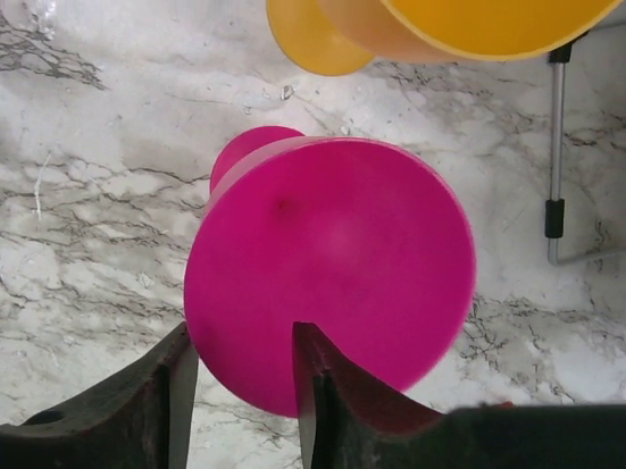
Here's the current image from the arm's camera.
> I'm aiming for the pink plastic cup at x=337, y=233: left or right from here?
Right.
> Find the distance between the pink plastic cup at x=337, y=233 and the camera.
Approx. 15.3 cm.
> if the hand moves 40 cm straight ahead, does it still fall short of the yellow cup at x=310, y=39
No.
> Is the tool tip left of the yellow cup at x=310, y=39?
Yes.
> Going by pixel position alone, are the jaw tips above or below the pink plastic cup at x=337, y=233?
Below.
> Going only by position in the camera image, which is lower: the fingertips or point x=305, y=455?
Point x=305, y=455.
